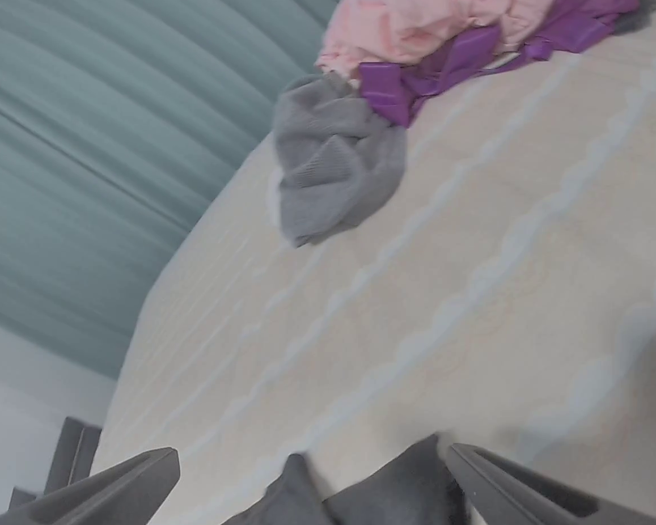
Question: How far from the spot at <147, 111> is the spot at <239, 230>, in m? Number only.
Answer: 1.084

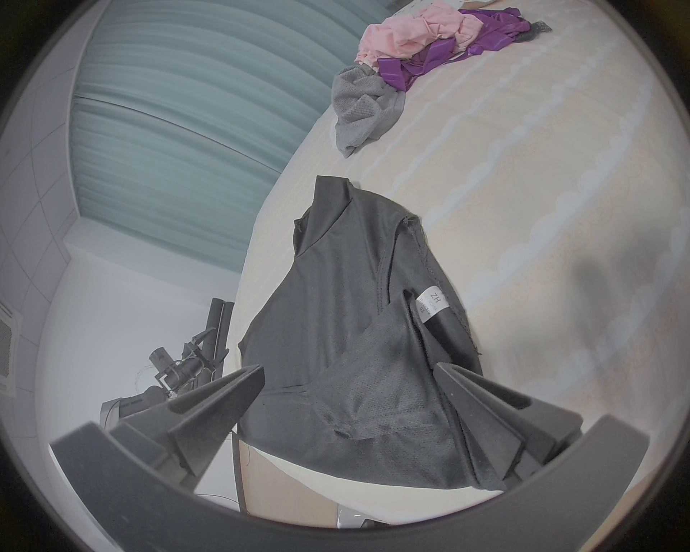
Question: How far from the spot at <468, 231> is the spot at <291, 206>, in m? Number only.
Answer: 0.553

